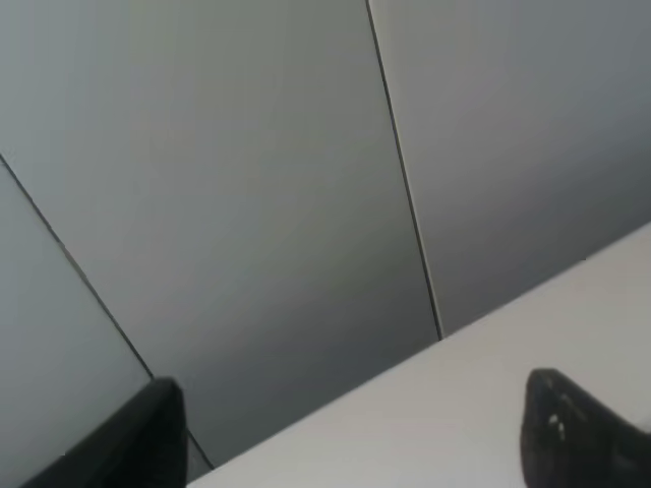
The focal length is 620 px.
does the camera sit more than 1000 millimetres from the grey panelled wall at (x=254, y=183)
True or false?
False.
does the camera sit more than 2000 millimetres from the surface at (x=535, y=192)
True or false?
False.
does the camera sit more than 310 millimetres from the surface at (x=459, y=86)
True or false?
True.
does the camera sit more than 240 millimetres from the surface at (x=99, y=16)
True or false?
True.
